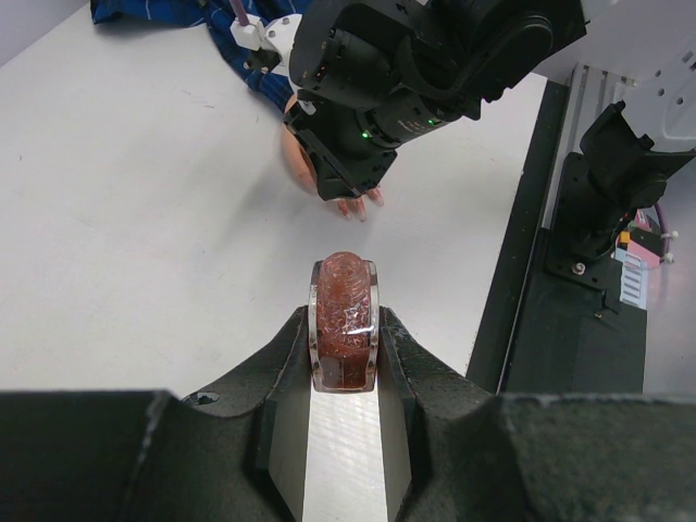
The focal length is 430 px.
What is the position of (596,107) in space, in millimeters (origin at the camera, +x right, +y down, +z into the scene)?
(359, -234, 615)

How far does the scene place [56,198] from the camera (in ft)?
1.571

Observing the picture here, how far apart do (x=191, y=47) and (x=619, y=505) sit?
72.7 centimetres

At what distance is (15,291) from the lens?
0.421 metres

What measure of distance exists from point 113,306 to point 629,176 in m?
0.516

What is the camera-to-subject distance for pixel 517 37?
0.233 metres

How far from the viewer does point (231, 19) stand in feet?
1.984

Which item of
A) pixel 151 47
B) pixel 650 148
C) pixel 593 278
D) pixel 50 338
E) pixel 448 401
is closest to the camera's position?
pixel 448 401

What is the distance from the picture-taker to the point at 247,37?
31.0cm

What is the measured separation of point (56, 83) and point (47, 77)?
1.7 centimetres

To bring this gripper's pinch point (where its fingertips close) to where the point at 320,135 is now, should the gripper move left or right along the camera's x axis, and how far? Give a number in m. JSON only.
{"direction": "left", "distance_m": 0.023}

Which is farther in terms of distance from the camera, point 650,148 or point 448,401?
point 650,148

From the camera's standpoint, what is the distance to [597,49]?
637 millimetres

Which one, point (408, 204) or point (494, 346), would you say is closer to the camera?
point (494, 346)

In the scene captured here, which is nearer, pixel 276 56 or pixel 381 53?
pixel 381 53

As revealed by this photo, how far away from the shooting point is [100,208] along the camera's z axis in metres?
0.477

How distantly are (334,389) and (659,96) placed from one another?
15.60 inches

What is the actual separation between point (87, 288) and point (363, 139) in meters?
0.316

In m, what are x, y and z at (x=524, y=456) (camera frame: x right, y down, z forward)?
(0.014, 0.015, 0.034)

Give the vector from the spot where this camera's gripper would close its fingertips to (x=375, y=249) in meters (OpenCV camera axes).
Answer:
(0.030, -0.037, 0.328)

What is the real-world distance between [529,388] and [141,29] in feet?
2.339

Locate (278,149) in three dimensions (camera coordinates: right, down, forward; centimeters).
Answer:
(-9.0, -14.9, 53.8)

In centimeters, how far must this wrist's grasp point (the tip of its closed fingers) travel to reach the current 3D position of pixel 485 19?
19.3

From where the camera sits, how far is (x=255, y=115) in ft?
1.848

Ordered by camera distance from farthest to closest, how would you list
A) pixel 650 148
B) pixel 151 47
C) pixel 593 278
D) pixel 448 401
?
pixel 151 47 → pixel 593 278 → pixel 650 148 → pixel 448 401

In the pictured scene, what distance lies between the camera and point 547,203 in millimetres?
521

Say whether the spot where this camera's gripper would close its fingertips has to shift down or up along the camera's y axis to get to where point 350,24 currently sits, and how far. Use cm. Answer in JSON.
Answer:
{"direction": "up", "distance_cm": 15.4}
